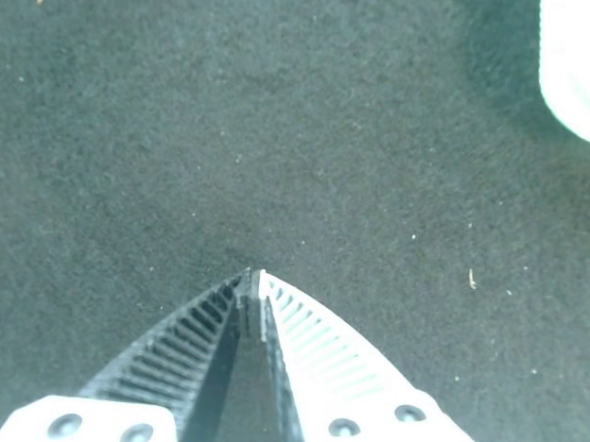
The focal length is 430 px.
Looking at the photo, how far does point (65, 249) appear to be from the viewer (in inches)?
6.78

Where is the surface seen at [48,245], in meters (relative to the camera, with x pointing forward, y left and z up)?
(0.172, 0.099, -0.010)

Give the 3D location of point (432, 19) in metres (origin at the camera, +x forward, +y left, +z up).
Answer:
(0.154, -0.049, 0.072)

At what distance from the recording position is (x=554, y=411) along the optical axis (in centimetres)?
16.1

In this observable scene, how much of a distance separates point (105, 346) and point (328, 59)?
5.43 inches

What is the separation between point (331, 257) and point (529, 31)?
106 mm

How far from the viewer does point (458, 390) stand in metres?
0.164

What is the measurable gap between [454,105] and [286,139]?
6.2cm

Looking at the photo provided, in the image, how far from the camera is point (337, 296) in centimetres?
16.6

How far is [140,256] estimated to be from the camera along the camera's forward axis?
17.0 cm

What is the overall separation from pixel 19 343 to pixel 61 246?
43mm

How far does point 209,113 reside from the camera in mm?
163

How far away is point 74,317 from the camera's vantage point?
0.174 m

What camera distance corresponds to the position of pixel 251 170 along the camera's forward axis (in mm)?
164

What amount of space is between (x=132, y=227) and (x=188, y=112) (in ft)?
0.164

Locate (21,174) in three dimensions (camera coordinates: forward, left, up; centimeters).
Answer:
(17.2, 11.0, 1.9)

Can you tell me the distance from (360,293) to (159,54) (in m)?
0.120

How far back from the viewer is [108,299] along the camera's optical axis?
0.172 metres
